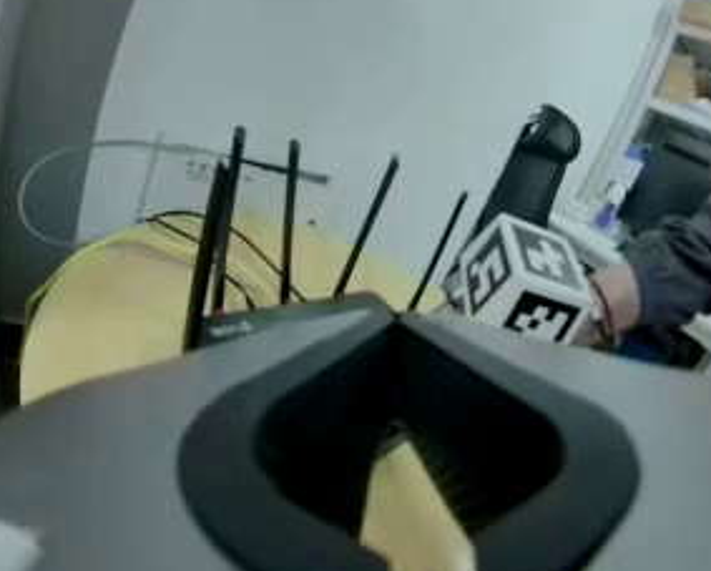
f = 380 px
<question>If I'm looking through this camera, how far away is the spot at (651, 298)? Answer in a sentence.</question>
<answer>I'd say 0.258 meters.</answer>
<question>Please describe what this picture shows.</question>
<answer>Beyond the dark body of a gripper, a black device with several upright antennas rests on a pale yellow round surface, while a person's hand holds a white cube bearing black-and-white markers near a black chair and shelves.</answer>
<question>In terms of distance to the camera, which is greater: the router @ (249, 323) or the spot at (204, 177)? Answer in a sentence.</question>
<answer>The spot at (204, 177) is the farther one.</answer>
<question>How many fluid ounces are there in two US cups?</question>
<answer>There are 16 US fluid ounces in two US cups.</answer>
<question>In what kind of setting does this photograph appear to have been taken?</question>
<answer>An indoor office or workspace</answer>
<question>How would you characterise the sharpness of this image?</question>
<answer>The image is rather soft and slightly blurred, with little fine detail.</answer>
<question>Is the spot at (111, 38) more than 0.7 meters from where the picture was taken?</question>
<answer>No.</answer>
